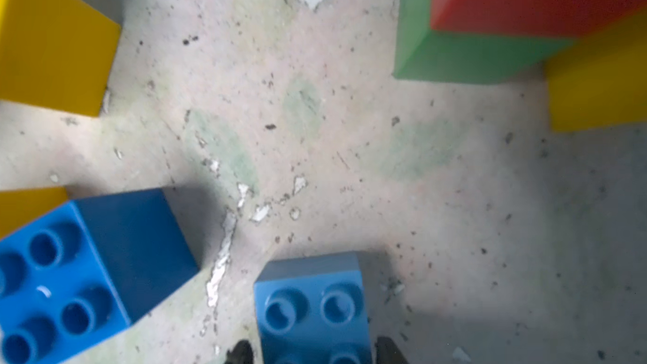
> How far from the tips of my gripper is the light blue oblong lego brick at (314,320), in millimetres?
16
